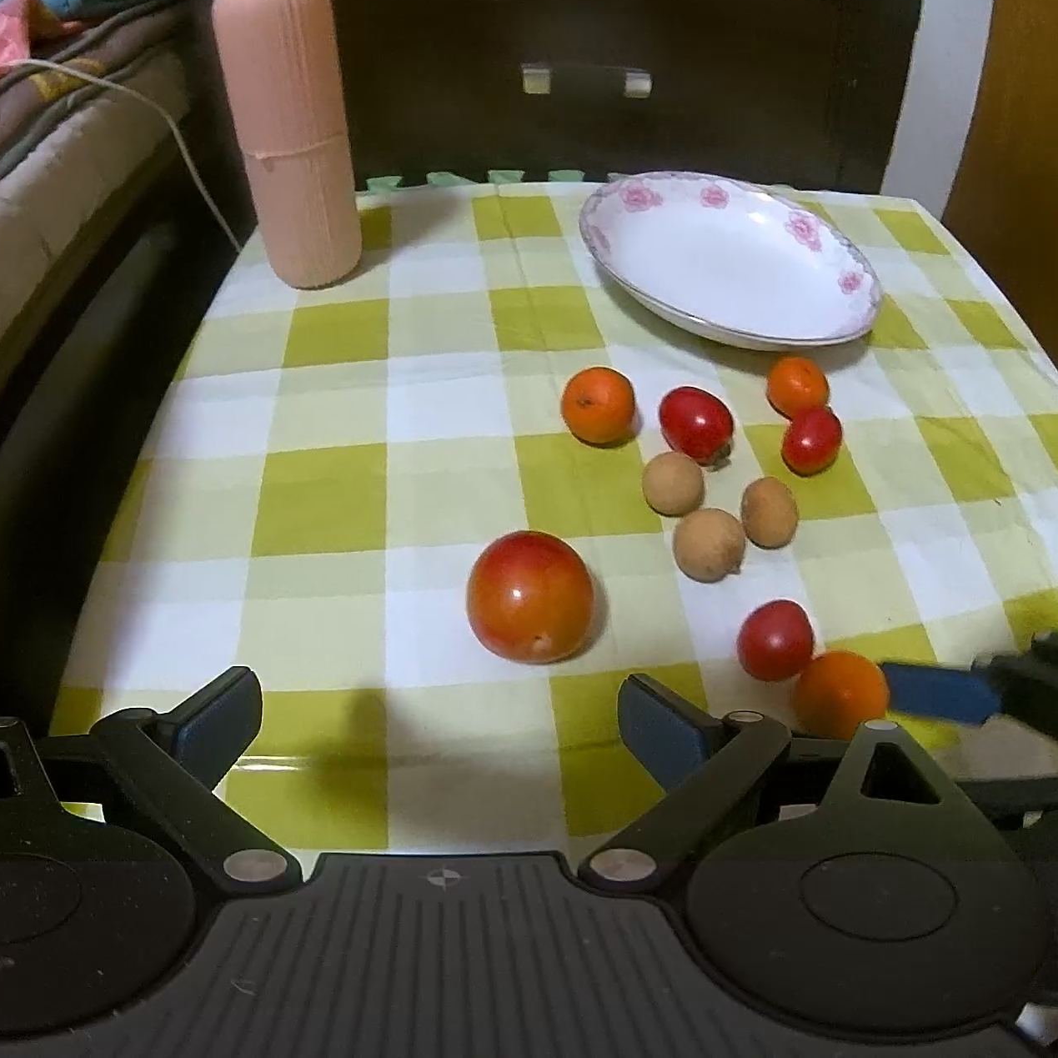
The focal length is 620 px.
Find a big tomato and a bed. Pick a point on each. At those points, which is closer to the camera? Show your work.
Big tomato: at (531, 595), depth ≈ 19.0 cm
Bed: at (27, 224), depth ≈ 21.3 cm
Depths: 19.0 < 21.3
Closer to the camera: big tomato
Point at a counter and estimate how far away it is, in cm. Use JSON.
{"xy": [319, 507], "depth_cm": 25.7}
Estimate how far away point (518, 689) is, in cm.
20.9
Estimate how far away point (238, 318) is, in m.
0.34
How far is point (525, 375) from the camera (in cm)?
29.6
